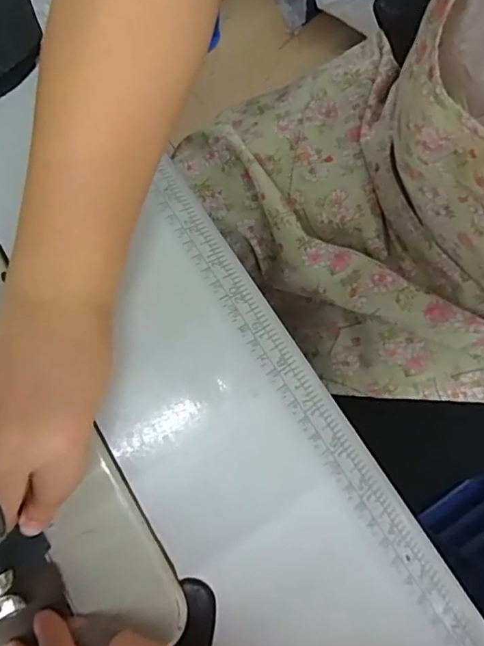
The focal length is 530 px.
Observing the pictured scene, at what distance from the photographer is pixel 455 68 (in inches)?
10.19

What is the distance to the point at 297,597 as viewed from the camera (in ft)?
0.99

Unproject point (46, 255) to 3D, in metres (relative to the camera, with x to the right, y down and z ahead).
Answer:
(-0.097, -0.034, 0.244)

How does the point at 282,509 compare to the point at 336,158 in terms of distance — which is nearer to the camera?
the point at 282,509

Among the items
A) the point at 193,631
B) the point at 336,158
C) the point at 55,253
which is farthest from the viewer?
the point at 336,158

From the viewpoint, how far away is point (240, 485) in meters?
0.30

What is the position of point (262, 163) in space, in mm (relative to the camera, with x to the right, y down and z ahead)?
(16, -146, 465)

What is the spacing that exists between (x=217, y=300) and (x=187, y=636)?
0.17 meters

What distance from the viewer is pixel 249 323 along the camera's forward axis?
32.2cm

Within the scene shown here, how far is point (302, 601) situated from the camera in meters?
0.30

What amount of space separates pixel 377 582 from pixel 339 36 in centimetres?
107.1

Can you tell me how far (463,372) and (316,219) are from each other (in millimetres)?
169

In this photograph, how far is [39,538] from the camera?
0.937 ft

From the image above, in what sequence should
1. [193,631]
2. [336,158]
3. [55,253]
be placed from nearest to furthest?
1. [55,253]
2. [193,631]
3. [336,158]

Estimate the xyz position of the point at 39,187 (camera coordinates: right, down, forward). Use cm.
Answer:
(-10.0, -6.8, 24.0)

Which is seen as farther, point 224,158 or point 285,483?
point 224,158

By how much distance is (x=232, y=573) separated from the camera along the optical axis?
0.975 feet

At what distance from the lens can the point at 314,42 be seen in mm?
1064

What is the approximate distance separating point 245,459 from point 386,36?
1.322 ft

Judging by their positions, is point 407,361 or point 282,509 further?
point 407,361

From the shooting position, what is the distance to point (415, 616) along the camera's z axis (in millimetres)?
307

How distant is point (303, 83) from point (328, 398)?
32.0 centimetres

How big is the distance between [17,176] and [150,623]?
272 millimetres
